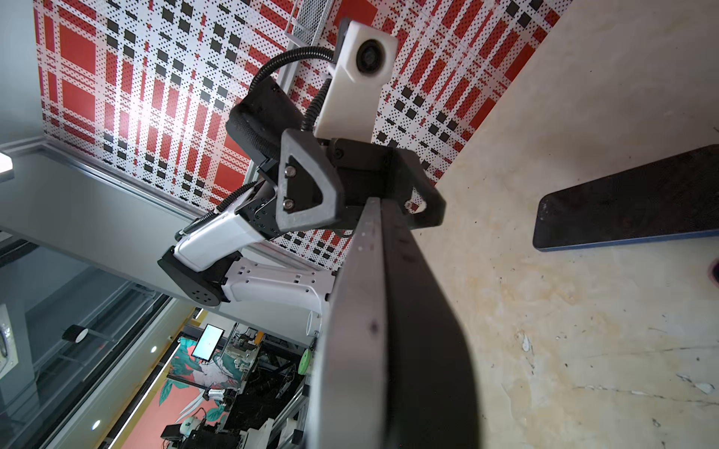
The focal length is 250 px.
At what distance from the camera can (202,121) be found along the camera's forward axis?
632 mm

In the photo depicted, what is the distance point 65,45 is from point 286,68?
50.2 cm

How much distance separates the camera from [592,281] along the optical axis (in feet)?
0.769

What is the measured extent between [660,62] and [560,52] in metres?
0.182

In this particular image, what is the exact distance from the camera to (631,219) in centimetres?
22.0

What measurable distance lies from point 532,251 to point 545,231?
0.089 feet

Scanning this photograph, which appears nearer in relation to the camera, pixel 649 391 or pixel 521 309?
pixel 649 391

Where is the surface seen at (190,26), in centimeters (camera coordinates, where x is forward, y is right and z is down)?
(53.7, -37.1, -38.7)

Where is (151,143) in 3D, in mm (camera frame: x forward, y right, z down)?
(664, -561, -187)

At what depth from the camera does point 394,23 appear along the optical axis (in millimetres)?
526

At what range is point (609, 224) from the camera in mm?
235

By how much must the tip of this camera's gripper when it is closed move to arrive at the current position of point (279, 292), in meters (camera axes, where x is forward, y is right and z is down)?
(0.345, -0.146, 0.070)

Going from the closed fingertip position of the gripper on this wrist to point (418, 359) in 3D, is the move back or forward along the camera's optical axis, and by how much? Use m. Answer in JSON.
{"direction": "back", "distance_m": 0.050}

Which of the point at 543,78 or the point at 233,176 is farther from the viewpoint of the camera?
the point at 233,176

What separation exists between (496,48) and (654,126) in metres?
0.394

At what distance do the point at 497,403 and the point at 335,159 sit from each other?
0.283 meters

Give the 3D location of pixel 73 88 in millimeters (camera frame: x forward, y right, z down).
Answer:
(605, -699, -294)

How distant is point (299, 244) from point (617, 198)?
0.722 m

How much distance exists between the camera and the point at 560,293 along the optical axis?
0.255m

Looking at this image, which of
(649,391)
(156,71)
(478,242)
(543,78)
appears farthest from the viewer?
(156,71)

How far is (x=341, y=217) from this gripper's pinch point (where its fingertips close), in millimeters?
62

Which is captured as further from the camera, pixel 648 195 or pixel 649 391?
pixel 648 195

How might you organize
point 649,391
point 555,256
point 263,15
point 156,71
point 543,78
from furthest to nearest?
point 156,71, point 263,15, point 543,78, point 555,256, point 649,391

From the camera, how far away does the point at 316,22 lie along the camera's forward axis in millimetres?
498

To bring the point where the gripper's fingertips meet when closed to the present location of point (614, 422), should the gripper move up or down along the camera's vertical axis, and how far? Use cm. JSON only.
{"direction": "down", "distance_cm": 8.8}

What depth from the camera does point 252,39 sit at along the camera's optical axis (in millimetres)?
545

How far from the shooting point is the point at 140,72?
0.584 meters
